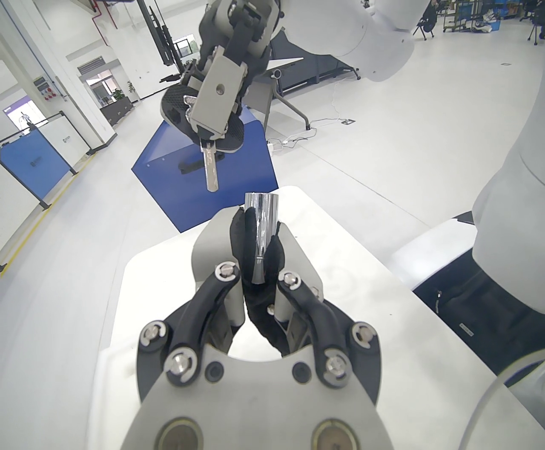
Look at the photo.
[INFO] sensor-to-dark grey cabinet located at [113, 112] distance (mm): 5722
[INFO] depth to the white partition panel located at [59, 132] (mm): 4003
